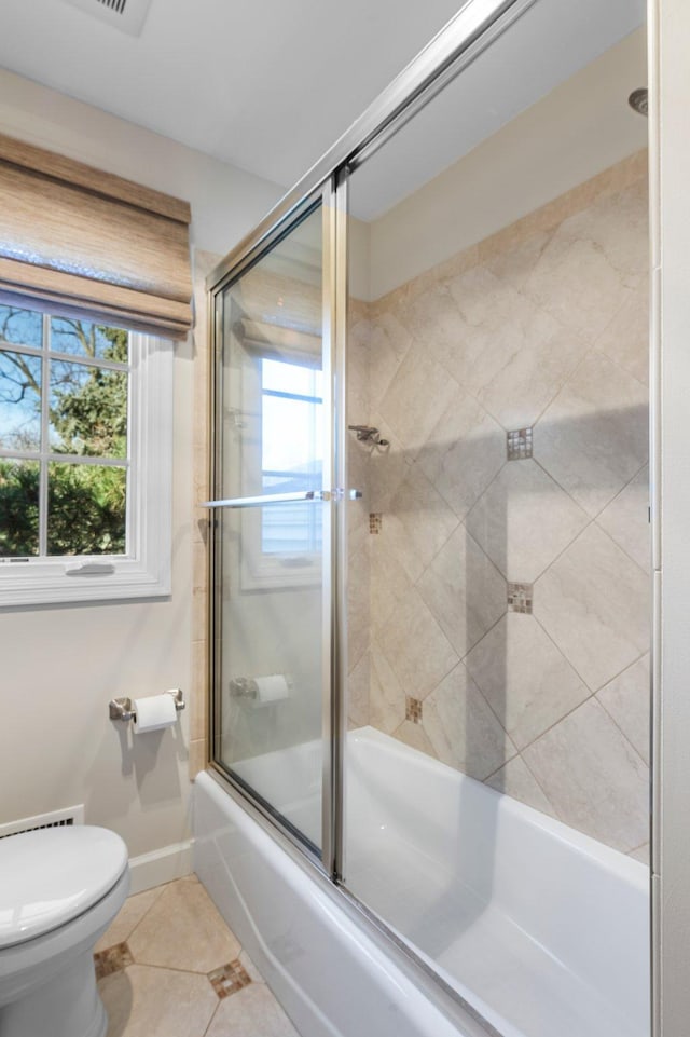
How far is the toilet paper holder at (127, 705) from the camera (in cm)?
175.1
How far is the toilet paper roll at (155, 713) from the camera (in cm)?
176.1
